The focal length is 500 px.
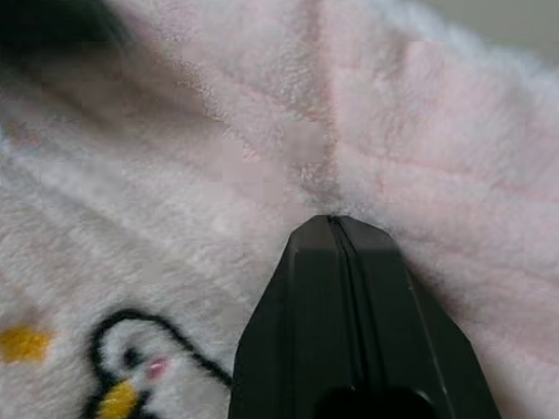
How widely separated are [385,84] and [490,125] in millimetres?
20

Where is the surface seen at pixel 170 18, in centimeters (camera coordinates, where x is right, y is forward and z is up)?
(-2.3, 10.5, 4.1)

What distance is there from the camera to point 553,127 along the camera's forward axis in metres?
0.088

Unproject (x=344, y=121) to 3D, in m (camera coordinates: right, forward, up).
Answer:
(0.013, 0.097, 0.017)

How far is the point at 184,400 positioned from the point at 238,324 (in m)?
0.015

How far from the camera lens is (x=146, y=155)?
103mm

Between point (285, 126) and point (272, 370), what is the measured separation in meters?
0.051

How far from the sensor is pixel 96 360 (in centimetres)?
8.5

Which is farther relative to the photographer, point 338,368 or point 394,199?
point 394,199

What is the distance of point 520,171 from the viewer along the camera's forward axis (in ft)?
0.285

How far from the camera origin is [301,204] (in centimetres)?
9.7

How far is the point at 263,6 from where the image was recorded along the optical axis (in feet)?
0.333

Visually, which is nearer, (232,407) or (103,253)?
(232,407)

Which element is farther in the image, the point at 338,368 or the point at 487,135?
the point at 487,135

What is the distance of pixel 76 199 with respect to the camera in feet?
0.328

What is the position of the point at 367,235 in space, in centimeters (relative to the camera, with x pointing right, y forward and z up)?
(1.4, 8.3, -0.4)

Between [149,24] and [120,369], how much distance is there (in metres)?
0.070

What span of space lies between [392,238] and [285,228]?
0.020 meters

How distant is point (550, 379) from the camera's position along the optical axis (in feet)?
0.265

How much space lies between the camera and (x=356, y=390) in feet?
0.205
